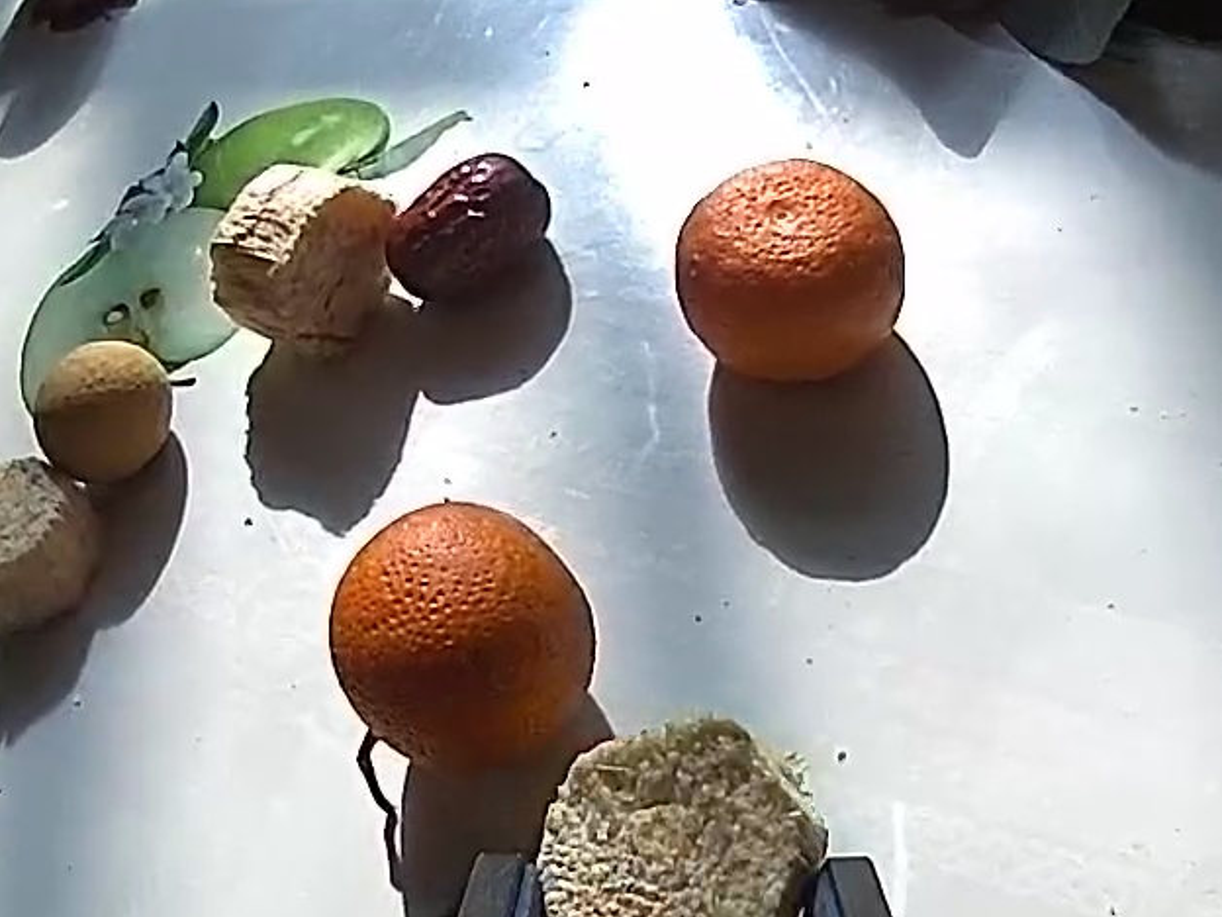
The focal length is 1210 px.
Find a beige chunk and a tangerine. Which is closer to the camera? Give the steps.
Beige chunk: pixel (678, 839), depth ≈ 11.9 cm
Tangerine: pixel (788, 255), depth ≈ 15.1 cm
Depths: 11.9 < 15.1
Answer: beige chunk
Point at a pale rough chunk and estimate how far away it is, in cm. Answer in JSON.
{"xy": [26, 530], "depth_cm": 17.6}
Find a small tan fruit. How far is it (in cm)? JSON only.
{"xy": [102, 414], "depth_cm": 18.0}
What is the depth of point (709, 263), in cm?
15.6
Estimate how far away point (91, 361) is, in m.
0.18
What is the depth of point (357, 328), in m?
0.20
